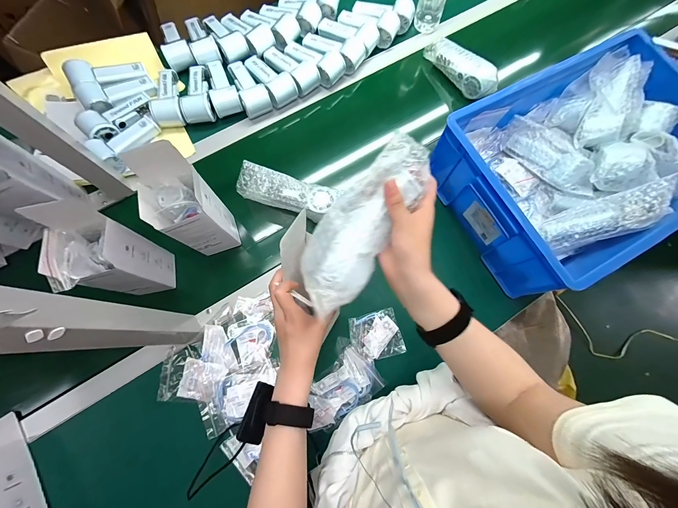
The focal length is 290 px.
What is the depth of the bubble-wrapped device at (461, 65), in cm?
69.8
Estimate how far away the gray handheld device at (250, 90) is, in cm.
65.6
